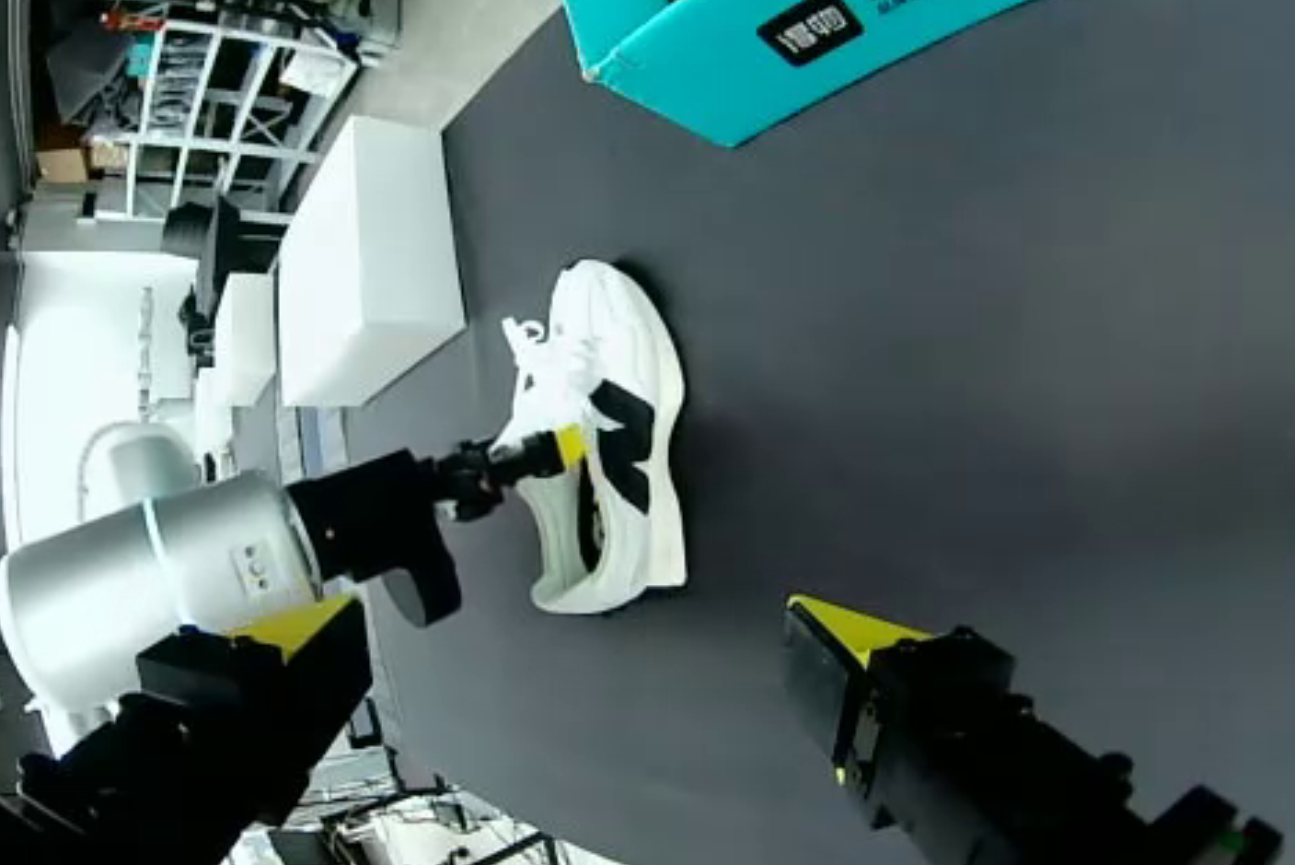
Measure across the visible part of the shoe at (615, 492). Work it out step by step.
Real size ≈ 26.4 cm
Edge pixels: (608, 609), (628, 278)
Apparent size = √((628 - 608)² + (609 - 278)²) = 332 px
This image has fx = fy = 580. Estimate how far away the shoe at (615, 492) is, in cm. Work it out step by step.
Distance = focal length × real size / apparent size = 580 × 26.4 / 332 = 46.1 cm
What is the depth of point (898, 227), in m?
0.326
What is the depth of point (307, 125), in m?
3.618
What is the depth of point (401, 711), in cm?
92.4
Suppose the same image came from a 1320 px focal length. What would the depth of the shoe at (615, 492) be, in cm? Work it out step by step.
Distance = focal length × real size / apparent size = 1320 × 26.4 / 332 = 105.0 cm
